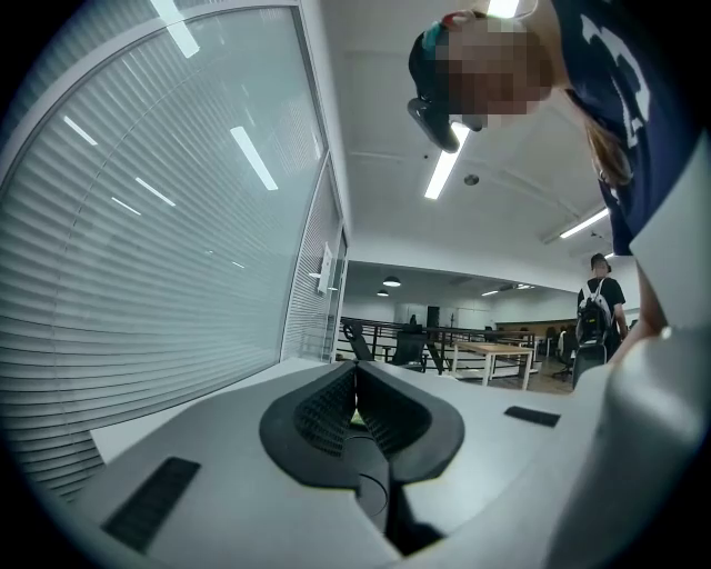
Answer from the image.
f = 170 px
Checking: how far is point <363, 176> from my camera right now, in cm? 284.6 centimetres
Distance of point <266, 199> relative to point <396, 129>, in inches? 97.6 inches
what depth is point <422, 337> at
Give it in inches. 101.7 inches
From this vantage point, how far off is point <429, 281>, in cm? 551.1 centimetres
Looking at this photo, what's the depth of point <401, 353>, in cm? 264.4 centimetres
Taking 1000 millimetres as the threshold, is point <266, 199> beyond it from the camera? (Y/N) N
